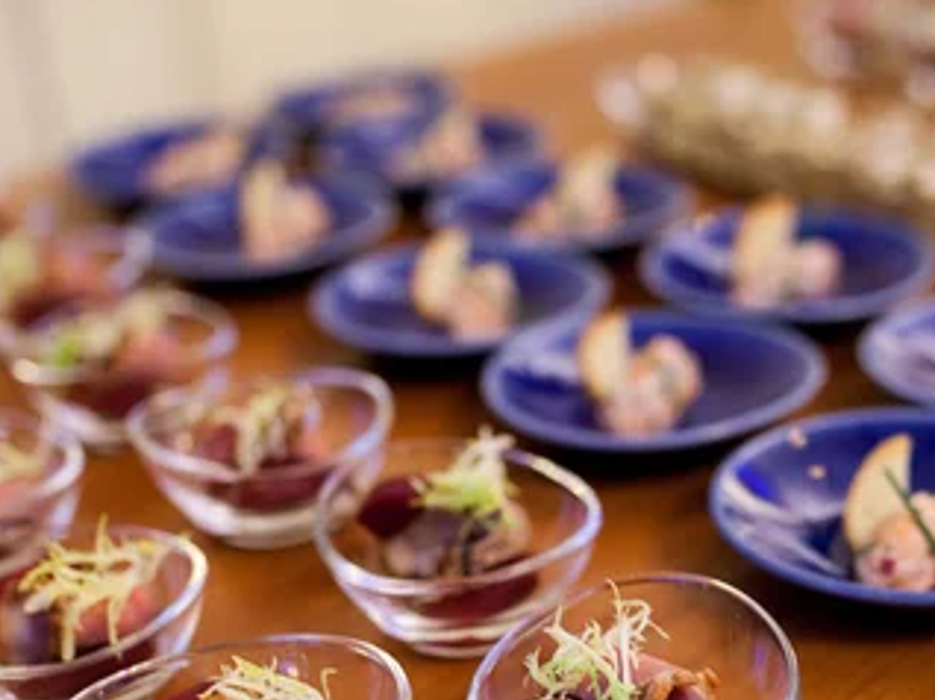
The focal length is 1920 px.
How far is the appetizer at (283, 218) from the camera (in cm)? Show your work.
Endpoints: (273, 159), (273, 264)
Actual span: about 4.3 cm
Apparent span = 264 - 159 = 105 px
Depth = focal length * actual span / apparent span = 1920 * 4.3 / 105 = 78.6 cm
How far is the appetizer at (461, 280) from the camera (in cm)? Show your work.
Endpoints: (461, 227), (461, 341)
Actual span: about 4.2 cm
Apparent span = 341 - 227 = 114 px
Depth = focal length * actual span / apparent span = 1920 * 4.2 / 114 = 70.7 cm
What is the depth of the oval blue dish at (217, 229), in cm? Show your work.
Endpoints: (150, 240), (396, 216)
Actual span: about 10.5 cm
Apparent span = sqrt((396 - 150)^2 + (240 - 216)^2) = 247 px
Depth = focal length * actual span / apparent span = 1920 * 10.5 / 247 = 81.6 cm
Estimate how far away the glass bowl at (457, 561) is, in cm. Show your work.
Endpoints: (314, 532), (600, 532)
Actual span: about 7.9 cm
Apparent span = 600 - 314 = 286 px
Depth = focal length * actual span / apparent span = 1920 * 7.9 / 286 = 53.0 cm
